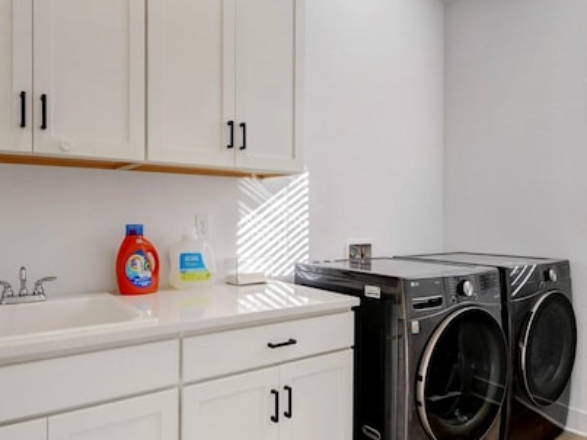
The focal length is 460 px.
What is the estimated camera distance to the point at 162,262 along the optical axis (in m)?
1.97

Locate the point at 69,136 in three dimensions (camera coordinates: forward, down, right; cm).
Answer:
(141, -27, -73)

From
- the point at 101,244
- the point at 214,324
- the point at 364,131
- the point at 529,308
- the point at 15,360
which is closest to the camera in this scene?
the point at 15,360

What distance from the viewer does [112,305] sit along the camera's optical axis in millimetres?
1607

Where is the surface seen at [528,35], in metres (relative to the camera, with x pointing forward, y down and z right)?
(2.93, -1.08, 1.35)

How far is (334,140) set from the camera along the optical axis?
2641mm

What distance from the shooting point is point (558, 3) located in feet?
9.20

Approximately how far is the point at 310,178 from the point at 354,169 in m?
0.37

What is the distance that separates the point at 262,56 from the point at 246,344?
3.84ft

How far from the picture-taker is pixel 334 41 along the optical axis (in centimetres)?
265

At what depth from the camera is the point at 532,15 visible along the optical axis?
114 inches

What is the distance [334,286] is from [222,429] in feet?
2.83

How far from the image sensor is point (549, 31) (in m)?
2.84

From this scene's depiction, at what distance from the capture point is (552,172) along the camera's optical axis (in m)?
2.82

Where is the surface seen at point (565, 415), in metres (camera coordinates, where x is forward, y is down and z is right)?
(2.73, 1.07, 1.46)

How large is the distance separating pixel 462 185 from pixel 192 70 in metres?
2.15

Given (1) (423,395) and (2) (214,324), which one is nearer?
(2) (214,324)

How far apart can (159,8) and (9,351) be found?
1.24 metres

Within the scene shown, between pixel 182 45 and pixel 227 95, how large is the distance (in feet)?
0.82

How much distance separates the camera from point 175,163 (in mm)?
1669

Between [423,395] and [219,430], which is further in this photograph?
[423,395]

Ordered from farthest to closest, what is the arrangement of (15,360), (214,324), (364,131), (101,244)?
1. (364,131)
2. (101,244)
3. (214,324)
4. (15,360)

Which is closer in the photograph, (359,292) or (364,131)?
(359,292)
